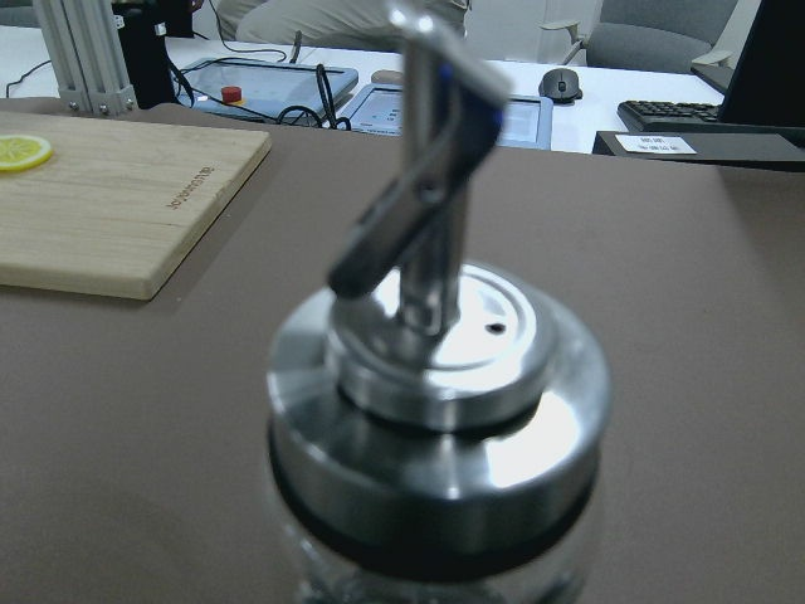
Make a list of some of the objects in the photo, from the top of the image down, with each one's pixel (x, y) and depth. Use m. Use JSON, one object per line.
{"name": "gray office chair", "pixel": [664, 35], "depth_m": 1.893}
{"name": "black computer mouse", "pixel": [559, 84], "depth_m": 0.974}
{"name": "black monitor", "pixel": [762, 89], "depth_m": 0.532}
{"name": "red emergency stop button", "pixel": [230, 95], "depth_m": 0.829}
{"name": "black keyboard", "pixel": [638, 116], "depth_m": 0.861}
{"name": "lemon slice", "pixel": [16, 151], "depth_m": 0.470}
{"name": "wooden cutting board", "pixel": [116, 208], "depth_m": 0.416}

